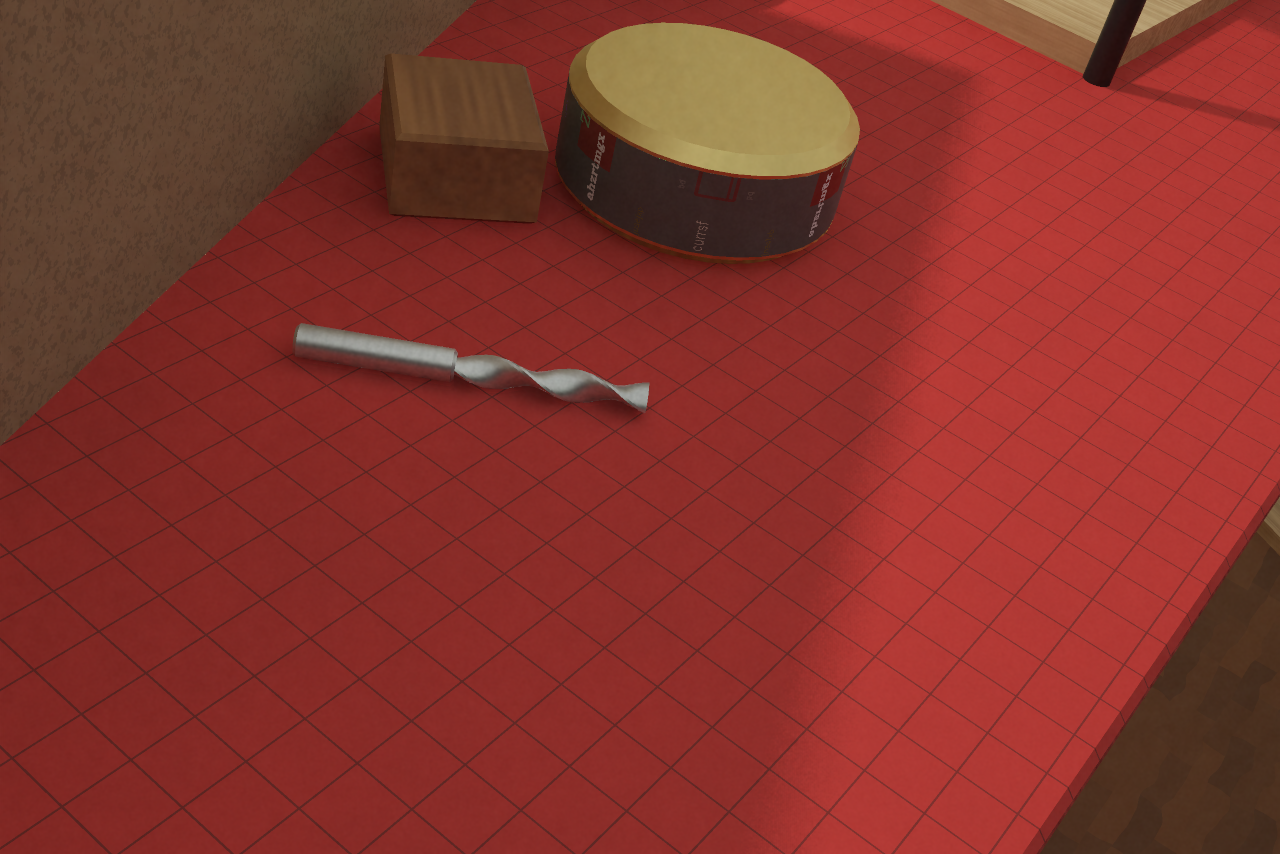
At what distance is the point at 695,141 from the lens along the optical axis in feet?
1.253

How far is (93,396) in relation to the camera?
315 mm

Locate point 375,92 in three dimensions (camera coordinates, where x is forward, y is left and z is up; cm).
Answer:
(43.9, 8.1, 10.2)

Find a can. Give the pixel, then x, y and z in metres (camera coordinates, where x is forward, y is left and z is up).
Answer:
(704, 142), at (0.383, -0.017, 0.075)

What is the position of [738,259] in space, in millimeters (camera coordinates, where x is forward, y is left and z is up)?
(400, -27, 46)

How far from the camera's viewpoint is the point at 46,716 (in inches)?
9.88

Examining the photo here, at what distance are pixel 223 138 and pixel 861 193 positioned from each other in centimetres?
19.8

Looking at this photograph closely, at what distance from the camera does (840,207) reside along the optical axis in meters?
0.442

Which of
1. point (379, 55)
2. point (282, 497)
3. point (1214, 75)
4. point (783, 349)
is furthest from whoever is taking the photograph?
point (1214, 75)

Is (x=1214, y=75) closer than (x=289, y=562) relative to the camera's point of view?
No

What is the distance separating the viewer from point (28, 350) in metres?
0.297

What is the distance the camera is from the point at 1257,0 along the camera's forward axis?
0.664 metres

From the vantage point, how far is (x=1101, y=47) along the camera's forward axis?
54.4 centimetres

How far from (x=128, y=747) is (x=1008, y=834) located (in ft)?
0.527

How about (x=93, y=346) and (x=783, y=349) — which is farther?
(x=783, y=349)

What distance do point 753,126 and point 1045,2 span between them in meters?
0.237

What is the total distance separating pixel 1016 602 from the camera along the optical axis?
32.1cm

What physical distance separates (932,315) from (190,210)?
0.655 feet
